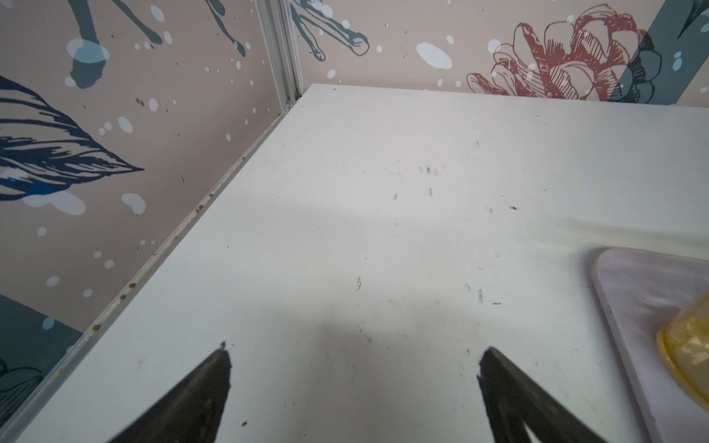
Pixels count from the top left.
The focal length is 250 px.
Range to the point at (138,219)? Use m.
0.284
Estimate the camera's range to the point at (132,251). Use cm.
28.3
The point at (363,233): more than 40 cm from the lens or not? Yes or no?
No.
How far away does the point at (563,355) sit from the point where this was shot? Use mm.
175
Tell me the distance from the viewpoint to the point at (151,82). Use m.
0.273
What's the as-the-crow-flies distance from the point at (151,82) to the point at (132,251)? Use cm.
17.7
